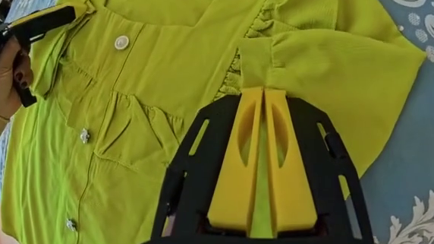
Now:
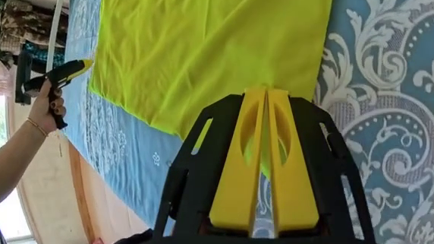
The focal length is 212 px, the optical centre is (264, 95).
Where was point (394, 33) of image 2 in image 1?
[421, 241]
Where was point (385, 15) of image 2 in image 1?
[420, 224]
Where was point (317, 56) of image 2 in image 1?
out of view
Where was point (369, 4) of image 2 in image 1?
[410, 211]
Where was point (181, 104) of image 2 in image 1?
out of view
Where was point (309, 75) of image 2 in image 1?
out of view
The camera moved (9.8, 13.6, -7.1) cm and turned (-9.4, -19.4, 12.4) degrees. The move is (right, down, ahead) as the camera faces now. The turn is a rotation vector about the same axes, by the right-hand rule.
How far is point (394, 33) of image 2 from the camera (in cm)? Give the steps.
Same point in image 1: (421, 241)
Lens distortion: too large to triangulate
Depth ≈ 16.8 cm
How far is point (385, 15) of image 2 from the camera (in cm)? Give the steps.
Same point in image 1: (420, 224)
Lens distortion: too large to triangulate
Depth ≈ 17.1 cm
